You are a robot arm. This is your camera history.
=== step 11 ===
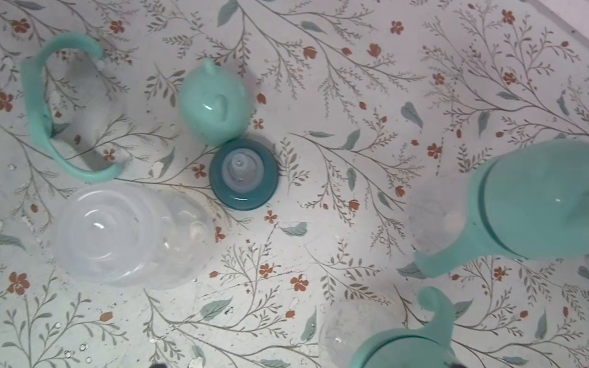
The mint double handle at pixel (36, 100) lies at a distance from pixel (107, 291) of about 161 mm.
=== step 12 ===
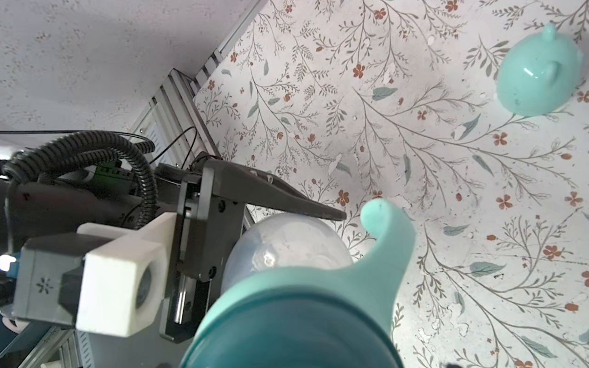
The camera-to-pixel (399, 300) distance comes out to 342 mm.
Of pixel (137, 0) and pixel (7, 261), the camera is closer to pixel (7, 261).
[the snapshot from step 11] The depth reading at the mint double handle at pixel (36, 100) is 266 mm.
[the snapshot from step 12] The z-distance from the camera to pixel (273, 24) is 540 mm.
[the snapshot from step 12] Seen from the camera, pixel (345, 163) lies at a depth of 414 mm.
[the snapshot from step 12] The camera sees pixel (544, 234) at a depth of 283 mm.
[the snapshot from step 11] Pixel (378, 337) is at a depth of 187 mm.
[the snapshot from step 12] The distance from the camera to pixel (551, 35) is 270 mm.
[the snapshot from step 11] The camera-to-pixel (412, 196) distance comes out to 336 mm.
